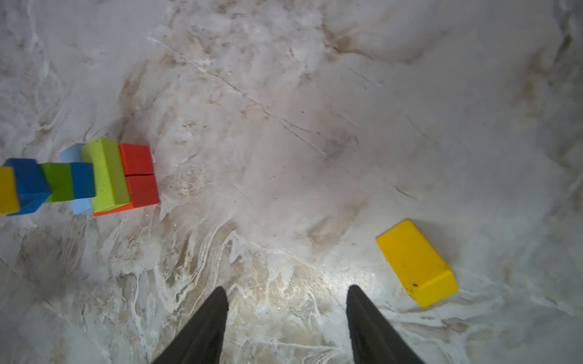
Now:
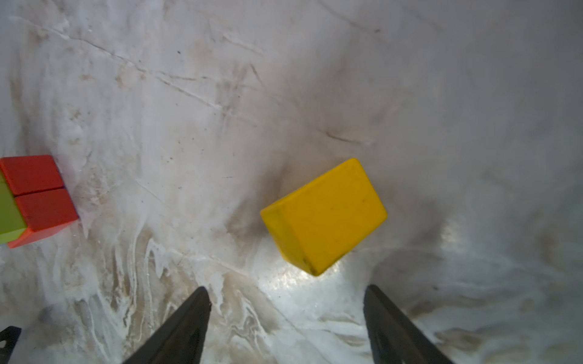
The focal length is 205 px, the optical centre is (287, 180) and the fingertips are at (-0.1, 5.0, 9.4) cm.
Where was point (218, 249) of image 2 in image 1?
[296, 247]
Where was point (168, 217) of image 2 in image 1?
[257, 217]
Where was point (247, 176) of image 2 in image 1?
[334, 201]
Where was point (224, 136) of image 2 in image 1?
[323, 173]
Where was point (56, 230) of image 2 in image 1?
[133, 208]
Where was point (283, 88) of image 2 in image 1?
[374, 156]
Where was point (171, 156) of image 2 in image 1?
[274, 174]
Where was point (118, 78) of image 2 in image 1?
[243, 111]
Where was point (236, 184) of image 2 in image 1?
[324, 205]
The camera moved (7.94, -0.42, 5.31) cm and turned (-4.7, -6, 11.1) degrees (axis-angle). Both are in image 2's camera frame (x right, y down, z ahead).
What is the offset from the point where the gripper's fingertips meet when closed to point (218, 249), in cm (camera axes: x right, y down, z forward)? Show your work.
Same point in image 1: (296, 247)
Lens distortion: small
Without the rotation = (296, 247) rotated by (4.7, 6, -11.1) degrees = (328, 225)
Parallax in x = 328 - 218 = 110 px
Pixels from centre = 328 - 287 = 41 px
Depth = (focal length * move right - pixels from centre * move ahead) / parallax = (205 * 7.94 - 41 * 5.31) / 110 = (1627.7 - 217.71) / 110 = 1409.99 / 110 = 12.8 cm
Right of the camera ~ -4.3 cm
Down from the camera ~ 4.1 cm
From the fingertips = (right, down, depth) - fingertips = (-4.3, 4.1, 12.8) - (-0.1, 5.0, 9.4) = (-4.2, -0.9, 3.4) cm
Between the fingers? no
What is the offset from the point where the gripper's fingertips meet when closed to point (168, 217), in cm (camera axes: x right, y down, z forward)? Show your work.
Same point in image 1: (257, 217)
Lens distortion: small
Without the rotation = (257, 217) rotated by (4.7, 6, -11.1) degrees = (285, 203)
Parallax in x = 285 - 168 = 117 px
Pixels from centre = 285 - 287 = -2 px
Depth = (focal length * move right - pixels from centre * move ahead) / parallax = (205 * 7.94 - (-2) * 5.31) / 117 = (1627.7 - (-10.62)) / 117 = 1638.32 / 117 = 14.0 cm
Right of the camera = (x - centre x) * depth / focal length = (168 - 287) * 14.0 / 205 = -8.1 cm
Down from the camera = (y - centre y) * depth / focal length = (217 - 180) * 14.0 / 205 = 2.5 cm
From the fingertips = (right, down, depth) - fingertips = (-8.1, 2.5, 14.0) - (-0.1, 5.0, 9.4) = (-8.0, -2.5, 4.6) cm
Between the fingers? no
